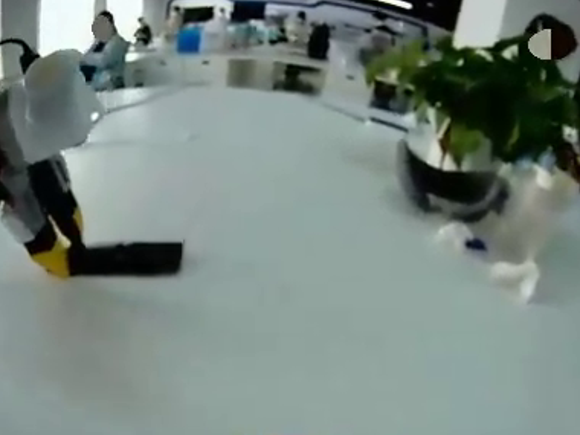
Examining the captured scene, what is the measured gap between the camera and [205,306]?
0.252m

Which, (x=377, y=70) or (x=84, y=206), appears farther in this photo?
(x=377, y=70)

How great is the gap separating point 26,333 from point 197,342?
16.0cm

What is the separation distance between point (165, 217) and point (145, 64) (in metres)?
2.903

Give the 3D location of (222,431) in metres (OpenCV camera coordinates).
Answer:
(-0.043, 0.131, 0.165)

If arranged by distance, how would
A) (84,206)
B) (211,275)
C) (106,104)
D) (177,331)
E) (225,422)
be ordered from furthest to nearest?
(106,104) → (84,206) → (211,275) → (177,331) → (225,422)

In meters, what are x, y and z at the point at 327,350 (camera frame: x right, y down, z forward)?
(0.029, 0.100, 0.229)

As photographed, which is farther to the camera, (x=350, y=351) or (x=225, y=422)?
(x=350, y=351)

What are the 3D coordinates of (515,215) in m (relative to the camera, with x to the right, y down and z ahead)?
(0.293, -0.018, 0.350)

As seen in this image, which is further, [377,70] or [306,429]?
[377,70]

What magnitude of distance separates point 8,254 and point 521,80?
0.708m

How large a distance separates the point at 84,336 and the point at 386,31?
3.905 meters

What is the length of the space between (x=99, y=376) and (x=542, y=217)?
1.591 ft

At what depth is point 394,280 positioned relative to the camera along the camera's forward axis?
310 millimetres

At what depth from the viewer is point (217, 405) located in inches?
7.09

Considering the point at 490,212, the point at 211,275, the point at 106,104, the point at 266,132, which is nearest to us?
the point at 211,275

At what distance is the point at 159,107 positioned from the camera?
0.788 metres

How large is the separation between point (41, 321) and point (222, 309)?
0.166 metres

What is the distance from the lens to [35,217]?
20.5 centimetres

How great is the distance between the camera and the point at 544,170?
0.305 metres

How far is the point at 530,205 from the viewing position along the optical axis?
32.2 centimetres

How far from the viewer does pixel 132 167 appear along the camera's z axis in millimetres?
464

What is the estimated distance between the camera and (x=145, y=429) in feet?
0.512
